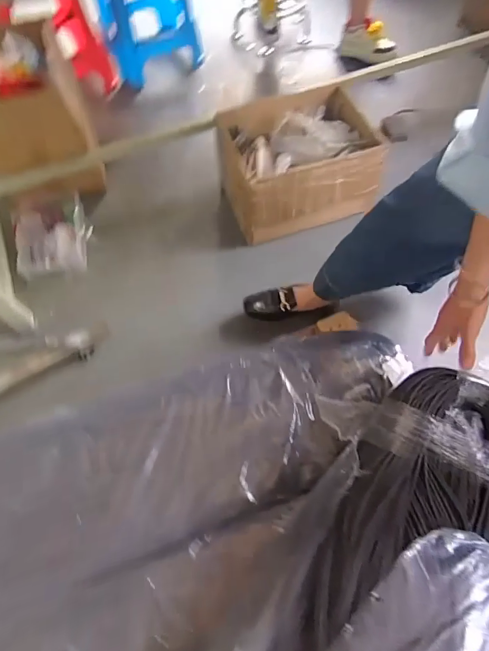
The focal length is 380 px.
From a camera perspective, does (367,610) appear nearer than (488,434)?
Yes

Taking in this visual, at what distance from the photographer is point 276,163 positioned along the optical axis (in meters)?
1.067

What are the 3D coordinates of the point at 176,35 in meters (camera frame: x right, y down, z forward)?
(-0.288, -1.221, 1.618)

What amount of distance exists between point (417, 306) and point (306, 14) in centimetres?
154.5

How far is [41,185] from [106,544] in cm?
102.9

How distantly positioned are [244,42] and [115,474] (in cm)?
184.5

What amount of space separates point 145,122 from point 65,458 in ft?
4.383

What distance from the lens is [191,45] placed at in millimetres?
1592

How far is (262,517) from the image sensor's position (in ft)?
2.096

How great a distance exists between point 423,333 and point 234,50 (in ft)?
4.935

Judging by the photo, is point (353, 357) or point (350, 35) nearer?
point (353, 357)

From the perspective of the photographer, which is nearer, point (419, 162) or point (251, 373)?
point (251, 373)

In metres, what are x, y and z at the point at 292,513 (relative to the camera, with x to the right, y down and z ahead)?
(0.077, 0.302, 0.616)

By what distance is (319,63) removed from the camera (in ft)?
5.641

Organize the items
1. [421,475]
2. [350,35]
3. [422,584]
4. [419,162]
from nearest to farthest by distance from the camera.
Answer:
1. [422,584]
2. [421,475]
3. [419,162]
4. [350,35]

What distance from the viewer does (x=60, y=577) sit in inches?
23.40

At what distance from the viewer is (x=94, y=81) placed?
4.901 feet

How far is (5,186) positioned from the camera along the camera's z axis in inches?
43.79

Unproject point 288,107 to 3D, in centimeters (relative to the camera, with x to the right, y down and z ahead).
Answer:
(13.1, -64.9, 114.5)

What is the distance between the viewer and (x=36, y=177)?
3.754 feet

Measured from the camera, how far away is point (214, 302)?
1253 millimetres

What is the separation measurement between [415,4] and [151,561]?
8.936 feet

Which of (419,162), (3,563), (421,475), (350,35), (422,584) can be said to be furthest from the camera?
(350,35)
